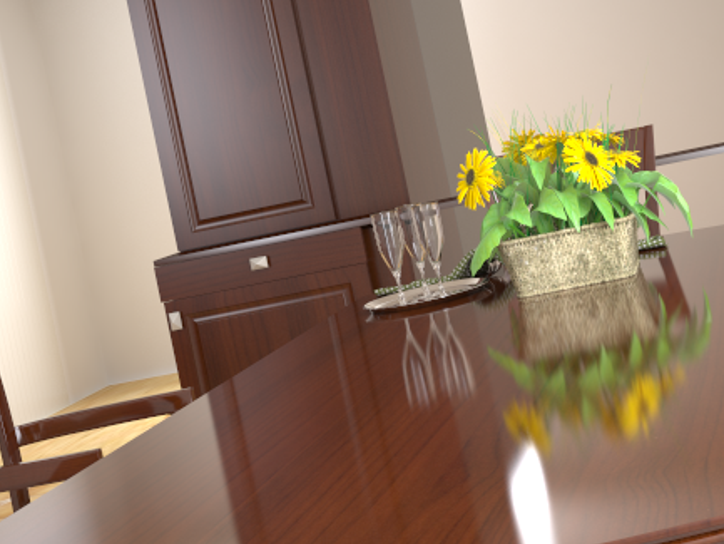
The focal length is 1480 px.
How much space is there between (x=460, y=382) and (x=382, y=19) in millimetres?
3033

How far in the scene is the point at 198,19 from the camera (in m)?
4.46

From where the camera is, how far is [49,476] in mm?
2115

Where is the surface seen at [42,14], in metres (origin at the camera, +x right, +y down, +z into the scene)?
(-1.74, -1.41, 8.22)

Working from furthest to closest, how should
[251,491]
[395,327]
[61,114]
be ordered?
[61,114] → [395,327] → [251,491]

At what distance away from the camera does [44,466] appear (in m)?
2.11

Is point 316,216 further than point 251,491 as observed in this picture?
Yes

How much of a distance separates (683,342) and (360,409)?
33cm

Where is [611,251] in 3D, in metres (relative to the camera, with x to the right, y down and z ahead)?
(0.35, -0.03, 2.06)

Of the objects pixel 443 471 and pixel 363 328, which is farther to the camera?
pixel 363 328

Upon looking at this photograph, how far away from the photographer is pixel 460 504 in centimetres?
108

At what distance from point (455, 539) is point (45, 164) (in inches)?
290

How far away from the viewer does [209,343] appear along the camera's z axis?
4.41 meters

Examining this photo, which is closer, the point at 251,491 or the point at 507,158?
the point at 251,491

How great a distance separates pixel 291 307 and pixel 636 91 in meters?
3.65

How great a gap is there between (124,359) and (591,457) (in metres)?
7.41

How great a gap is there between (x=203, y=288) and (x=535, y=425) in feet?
10.4

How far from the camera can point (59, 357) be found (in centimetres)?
794

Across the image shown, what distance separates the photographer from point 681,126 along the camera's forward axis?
7421 millimetres

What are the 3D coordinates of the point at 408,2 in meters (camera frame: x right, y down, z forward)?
(0.15, -0.89, 4.85)

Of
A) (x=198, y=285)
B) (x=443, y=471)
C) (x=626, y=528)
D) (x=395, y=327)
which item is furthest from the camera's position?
(x=198, y=285)

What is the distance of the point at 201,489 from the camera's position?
52.6 inches

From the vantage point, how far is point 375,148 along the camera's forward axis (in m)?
4.40
